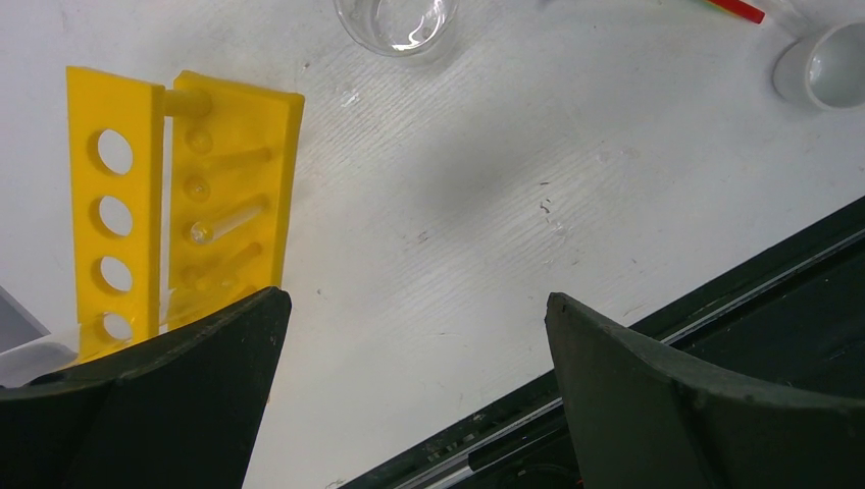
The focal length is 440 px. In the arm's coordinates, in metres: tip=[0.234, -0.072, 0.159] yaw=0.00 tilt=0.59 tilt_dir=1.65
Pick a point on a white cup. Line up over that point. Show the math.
White cup: at (818, 78)
Going straight down, the gripper lands at: (436, 208)
Gap right in the image ≈ 0.217 m
Gap up in the image ≈ 0.081 m
Image right, in the arm's axes = (cos(yaw), sin(yaw)) = (cos(0.00), sin(0.00)) = (1.000, 0.000)
Image up, in the arm's axes = (-sin(yaw), cos(yaw)) = (0.000, 1.000)
Move = gap right × image right + gap up × image up = 0.217 × (1.000, 0.000) + 0.081 × (0.000, 1.000) = (0.217, 0.081) m
Target = tip + move = (0.234, -0.072) + (0.217, 0.081) = (0.451, 0.009) m
Distance to move = √(0.217² + 0.081²) = 0.232 m
Lined up to begin with (within 0.02 m)? 0.232 ≥ 0.02, so no
